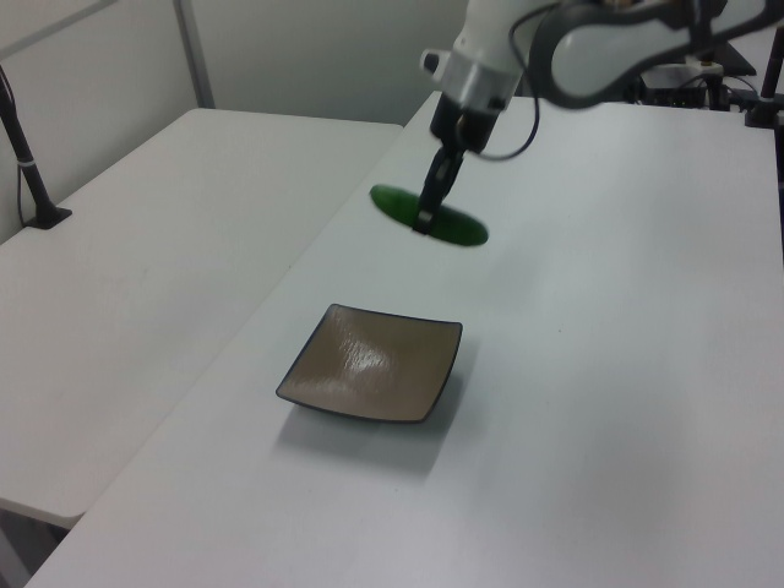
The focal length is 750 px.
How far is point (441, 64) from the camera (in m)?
0.896
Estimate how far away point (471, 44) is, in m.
0.846
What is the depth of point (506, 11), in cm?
81.3
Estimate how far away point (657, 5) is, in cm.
73.0
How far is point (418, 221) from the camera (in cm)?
96.4
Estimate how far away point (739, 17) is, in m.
0.728
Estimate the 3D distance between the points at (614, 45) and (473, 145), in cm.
21.6
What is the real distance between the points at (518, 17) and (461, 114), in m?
0.127
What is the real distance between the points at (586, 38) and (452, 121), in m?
0.201
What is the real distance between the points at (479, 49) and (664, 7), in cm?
20.2
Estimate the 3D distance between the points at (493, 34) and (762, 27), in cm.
27.1
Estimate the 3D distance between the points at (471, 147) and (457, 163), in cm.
3.3
